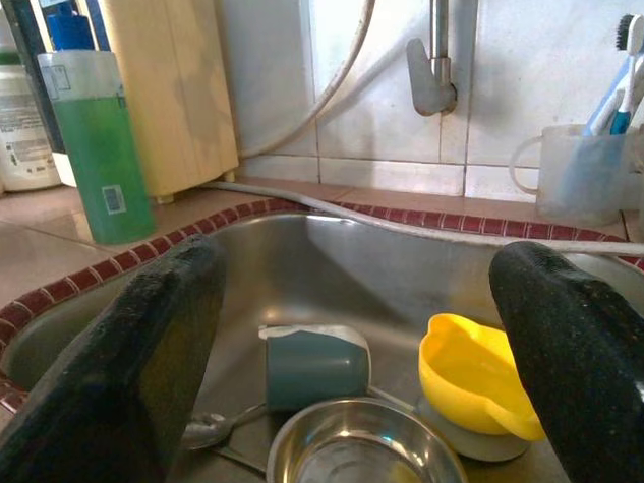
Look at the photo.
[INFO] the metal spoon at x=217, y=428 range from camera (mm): 387
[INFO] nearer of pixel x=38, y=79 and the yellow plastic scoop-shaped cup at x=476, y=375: yellow plastic scoop-shaped cup at x=476, y=375
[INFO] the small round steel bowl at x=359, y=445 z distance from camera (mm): 346
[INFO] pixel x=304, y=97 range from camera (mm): 537
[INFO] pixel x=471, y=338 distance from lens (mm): 403
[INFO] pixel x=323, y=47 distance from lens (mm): 500
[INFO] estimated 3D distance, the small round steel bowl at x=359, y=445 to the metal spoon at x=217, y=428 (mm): 137
